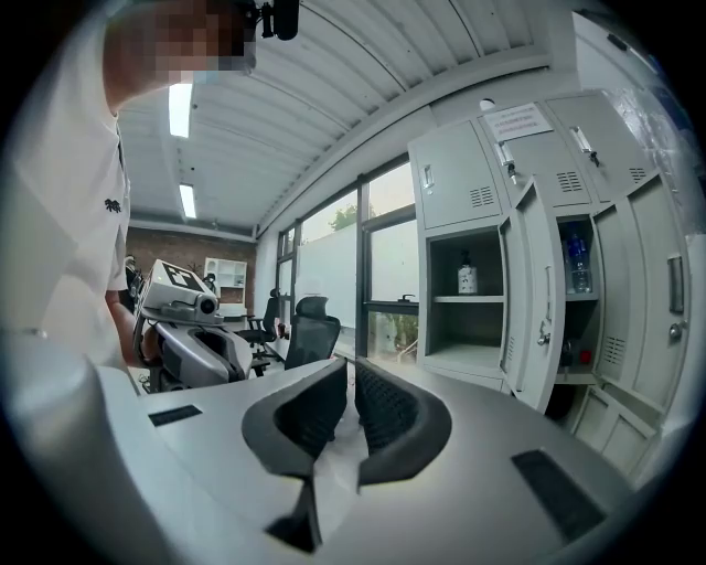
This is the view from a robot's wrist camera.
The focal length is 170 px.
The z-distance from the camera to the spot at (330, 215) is 249 centimetres.
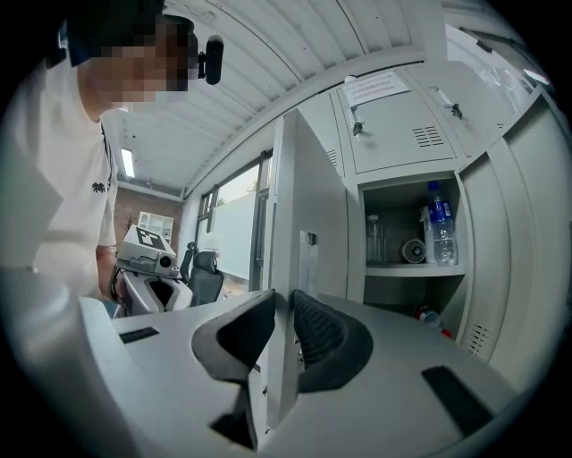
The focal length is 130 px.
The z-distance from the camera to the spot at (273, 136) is 162 centimetres.
